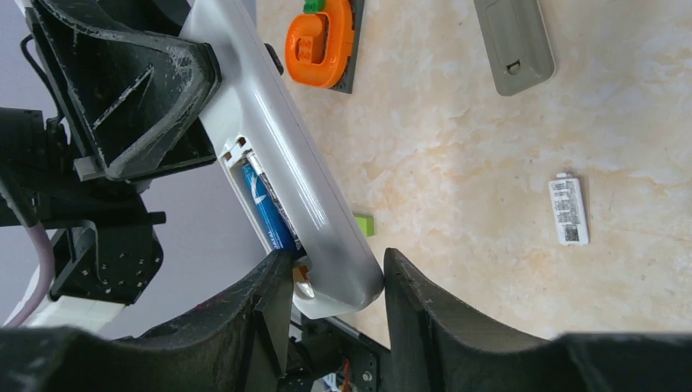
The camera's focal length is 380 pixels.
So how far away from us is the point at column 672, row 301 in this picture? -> 267 mm
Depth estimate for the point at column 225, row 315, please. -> 81 mm
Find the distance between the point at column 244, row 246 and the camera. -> 821 mm
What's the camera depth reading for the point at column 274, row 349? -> 96 mm
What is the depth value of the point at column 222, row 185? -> 771 mm
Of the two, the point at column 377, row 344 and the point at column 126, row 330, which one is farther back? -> the point at column 126, row 330
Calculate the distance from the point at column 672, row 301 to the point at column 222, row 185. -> 706 mm
